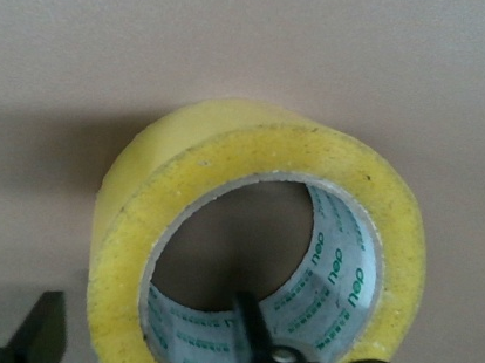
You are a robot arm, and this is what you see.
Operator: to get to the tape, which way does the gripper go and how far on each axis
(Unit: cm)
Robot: 6.9 cm to the right, then 0.6 cm up, then 0.8 cm back
